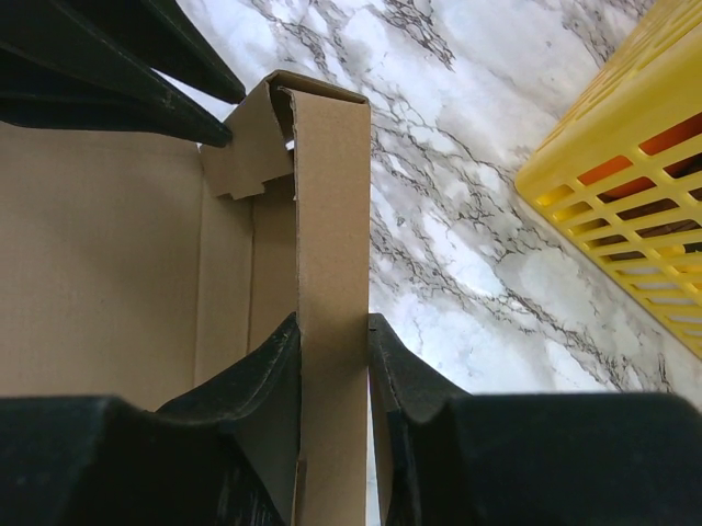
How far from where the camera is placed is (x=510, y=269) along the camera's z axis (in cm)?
29.8

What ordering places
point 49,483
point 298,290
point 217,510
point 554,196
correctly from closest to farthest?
point 49,483 < point 217,510 < point 298,290 < point 554,196

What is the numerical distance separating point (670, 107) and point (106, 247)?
26.8 cm

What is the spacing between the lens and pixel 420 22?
30.6cm

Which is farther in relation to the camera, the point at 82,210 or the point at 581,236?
the point at 581,236

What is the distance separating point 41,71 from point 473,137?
0.823 ft

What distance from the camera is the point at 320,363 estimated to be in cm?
13.0

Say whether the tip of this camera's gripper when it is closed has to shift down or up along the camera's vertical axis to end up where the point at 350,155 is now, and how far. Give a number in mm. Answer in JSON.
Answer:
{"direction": "up", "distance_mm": 54}

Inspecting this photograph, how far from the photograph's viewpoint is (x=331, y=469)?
0.13 m

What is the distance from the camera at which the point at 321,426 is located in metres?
0.13

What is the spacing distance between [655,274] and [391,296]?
6.26 inches

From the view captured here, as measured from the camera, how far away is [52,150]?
22.4 centimetres

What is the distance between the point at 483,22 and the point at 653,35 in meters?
0.13

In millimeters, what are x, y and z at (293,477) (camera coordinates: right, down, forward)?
(-16, 57, 115)

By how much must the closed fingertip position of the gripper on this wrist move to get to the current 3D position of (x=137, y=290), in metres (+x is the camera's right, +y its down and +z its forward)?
(-0.114, -0.005, 0.090)

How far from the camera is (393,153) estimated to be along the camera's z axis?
0.29 m

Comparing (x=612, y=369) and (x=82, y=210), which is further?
(x=612, y=369)

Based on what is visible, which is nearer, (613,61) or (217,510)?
(217,510)

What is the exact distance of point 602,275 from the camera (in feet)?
1.01

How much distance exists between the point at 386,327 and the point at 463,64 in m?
0.25

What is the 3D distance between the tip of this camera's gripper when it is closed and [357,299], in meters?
0.02

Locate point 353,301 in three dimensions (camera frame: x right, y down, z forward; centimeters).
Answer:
(0.0, 1.2, 13.6)

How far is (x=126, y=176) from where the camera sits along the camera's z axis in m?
0.24

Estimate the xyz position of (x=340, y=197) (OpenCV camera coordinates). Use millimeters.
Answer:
(-4, -20, 131)

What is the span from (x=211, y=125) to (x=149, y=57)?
3.3 centimetres

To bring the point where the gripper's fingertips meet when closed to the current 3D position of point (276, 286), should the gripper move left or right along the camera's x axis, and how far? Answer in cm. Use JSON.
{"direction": "left", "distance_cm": 3.4}

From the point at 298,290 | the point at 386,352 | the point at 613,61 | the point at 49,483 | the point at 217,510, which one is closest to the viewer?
the point at 49,483
